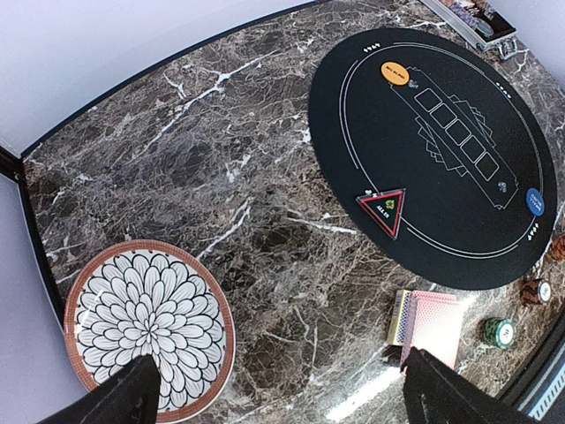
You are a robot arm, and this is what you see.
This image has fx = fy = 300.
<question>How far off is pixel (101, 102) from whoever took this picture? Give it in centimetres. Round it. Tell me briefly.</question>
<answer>Roughly 41 centimetres from the viewpoint.</answer>
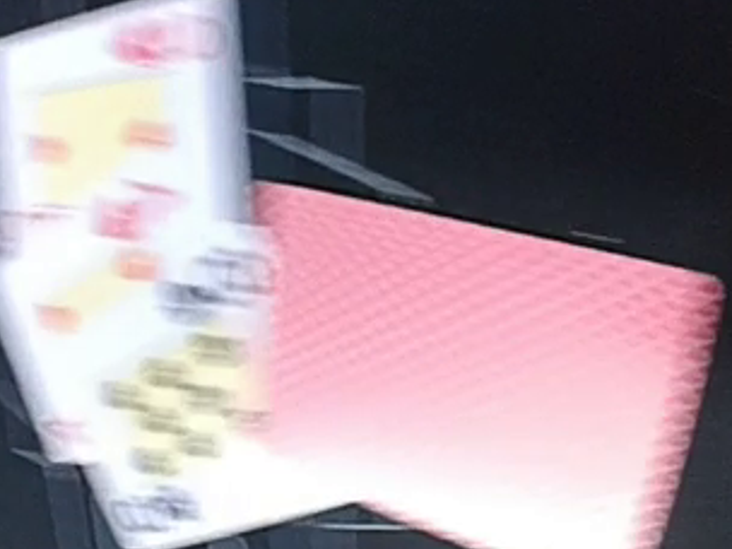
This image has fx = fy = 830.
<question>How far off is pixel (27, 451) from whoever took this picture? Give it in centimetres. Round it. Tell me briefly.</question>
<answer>Roughly 24 centimetres from the viewpoint.</answer>
